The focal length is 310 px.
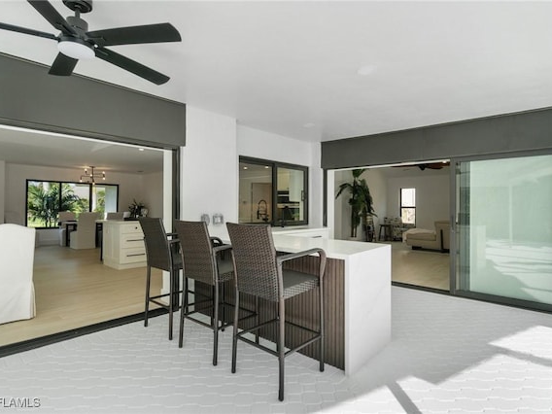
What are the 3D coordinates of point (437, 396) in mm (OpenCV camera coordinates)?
(1036, 1210, 1984)

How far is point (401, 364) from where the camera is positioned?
93.3 inches

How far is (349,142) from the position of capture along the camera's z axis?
5259mm

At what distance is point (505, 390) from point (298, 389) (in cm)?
137

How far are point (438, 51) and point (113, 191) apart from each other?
10394 millimetres

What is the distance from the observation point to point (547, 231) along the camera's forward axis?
3.59 metres

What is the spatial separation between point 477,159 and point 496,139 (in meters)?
0.32

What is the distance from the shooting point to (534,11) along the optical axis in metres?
1.81

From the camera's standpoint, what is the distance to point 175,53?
2.45 meters

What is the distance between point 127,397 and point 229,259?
1.35m

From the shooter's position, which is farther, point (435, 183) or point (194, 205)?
point (435, 183)

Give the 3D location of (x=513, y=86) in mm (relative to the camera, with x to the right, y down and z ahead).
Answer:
(2255, -1147, 2922)

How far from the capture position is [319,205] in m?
5.69

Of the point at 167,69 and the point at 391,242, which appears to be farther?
the point at 391,242

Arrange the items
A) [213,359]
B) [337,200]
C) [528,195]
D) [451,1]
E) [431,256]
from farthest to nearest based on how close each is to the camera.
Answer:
1. [337,200]
2. [431,256]
3. [528,195]
4. [213,359]
5. [451,1]

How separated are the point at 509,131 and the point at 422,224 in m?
6.91

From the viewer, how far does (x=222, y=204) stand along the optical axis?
4089mm

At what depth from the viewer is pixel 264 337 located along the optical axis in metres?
2.84

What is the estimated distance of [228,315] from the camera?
10.5 ft

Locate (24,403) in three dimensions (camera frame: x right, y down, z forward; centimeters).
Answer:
(-153, 120, 196)

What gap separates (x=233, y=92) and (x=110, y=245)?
4404 millimetres

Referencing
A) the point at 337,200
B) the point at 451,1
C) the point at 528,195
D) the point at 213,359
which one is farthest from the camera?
the point at 337,200
